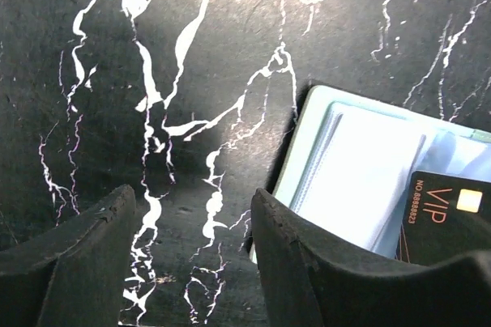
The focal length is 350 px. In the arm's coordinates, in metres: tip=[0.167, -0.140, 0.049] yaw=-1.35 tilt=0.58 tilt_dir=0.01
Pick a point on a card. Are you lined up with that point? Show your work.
Card: at (467, 214)
Spot straight below the gripper: (183, 166)
Error right in the picture ≈ 0.135 m
Error up in the picture ≈ -0.018 m
Picture right, in the arm's axes = (cos(yaw), sin(yaw)) = (cos(-1.35), sin(-1.35)) = (0.219, -0.976)
Picture up, in the arm's axes = (-sin(yaw), cos(yaw)) = (0.976, 0.219)
Move = error right × picture right + error up × picture up = 0.135 × (0.219, -0.976) + (-0.018) × (0.976, 0.219) = (0.012, -0.136) m
Target = tip + move = (0.167, -0.140) + (0.012, -0.136) = (0.179, -0.276) m
Length of the move = √(0.012² + (-0.136)²) = 0.137 m
Lined up (within 0.02 m)? 0.137 ≥ 0.02, so no
